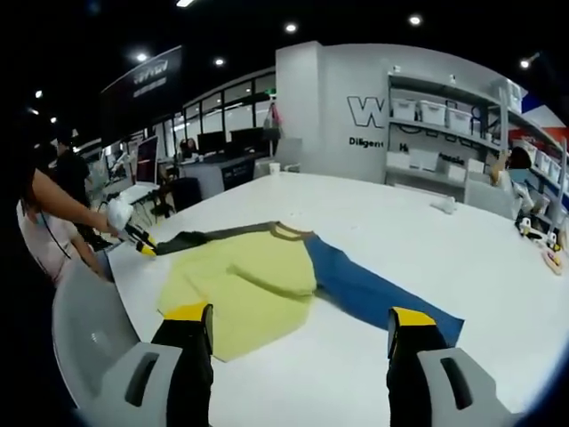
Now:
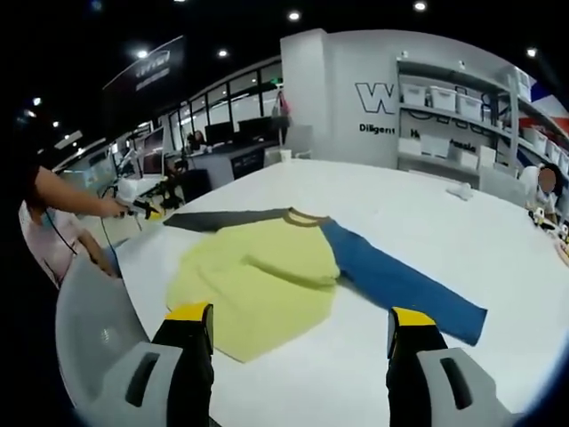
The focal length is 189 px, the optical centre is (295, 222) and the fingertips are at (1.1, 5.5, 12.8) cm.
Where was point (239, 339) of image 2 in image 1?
[222, 341]
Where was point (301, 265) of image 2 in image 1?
[283, 277]
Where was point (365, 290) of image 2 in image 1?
[341, 302]
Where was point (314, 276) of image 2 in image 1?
[293, 287]
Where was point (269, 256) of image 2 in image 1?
[254, 267]
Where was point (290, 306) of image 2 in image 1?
[270, 314]
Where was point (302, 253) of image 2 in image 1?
[285, 266]
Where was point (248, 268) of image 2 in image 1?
[234, 277]
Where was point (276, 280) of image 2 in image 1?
[258, 290]
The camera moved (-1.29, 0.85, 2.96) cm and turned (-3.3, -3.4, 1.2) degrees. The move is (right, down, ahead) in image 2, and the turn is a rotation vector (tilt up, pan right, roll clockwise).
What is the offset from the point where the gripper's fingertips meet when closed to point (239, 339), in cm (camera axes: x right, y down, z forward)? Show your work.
In image 1: (222, 341)
Lens distortion: too large to triangulate
Estimated depth ≈ 23.1 cm
Right of the camera ≈ -8.3 cm
Down from the camera ≈ 17.3 cm
Offset = (right, down, depth) − fingertips = (-8.3, 17.3, 23.1) − (1.1, 5.5, 12.8) = (-9.4, 11.8, 10.3) cm
Between the fingers? no
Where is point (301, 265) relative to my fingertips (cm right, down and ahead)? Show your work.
In image 1: (283, 277)
Lens distortion: small
Corrected for the turn = (283, 277) rotated by (3.3, 3.4, -1.2) degrees = (295, 265)
Disparity in x = 295 − 301 = -6 px, too small to triangulate
Estimated depth ≈ 34.8 cm
Right of the camera ≈ 1.3 cm
Down from the camera ≈ 8.1 cm
Offset = (right, down, depth) − fingertips = (1.3, 8.1, 34.8) − (1.1, 5.5, 12.8) = (0.2, 2.6, 22.0) cm
Between the fingers? no
